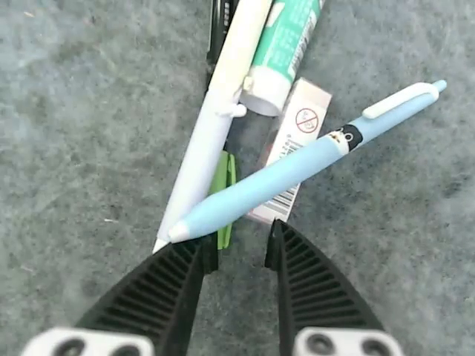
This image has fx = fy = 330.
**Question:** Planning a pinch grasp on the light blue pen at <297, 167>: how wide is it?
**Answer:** 1.1 cm

